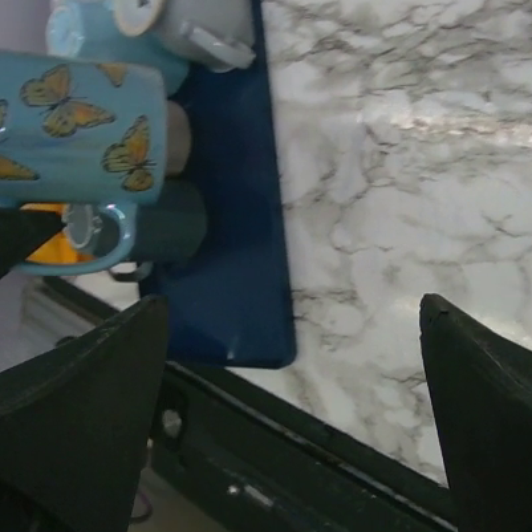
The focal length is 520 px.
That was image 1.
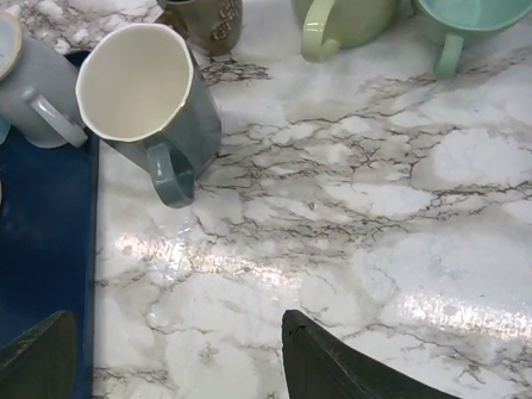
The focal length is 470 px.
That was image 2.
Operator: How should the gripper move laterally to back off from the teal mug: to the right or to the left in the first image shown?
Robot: right
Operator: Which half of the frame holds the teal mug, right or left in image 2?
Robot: right
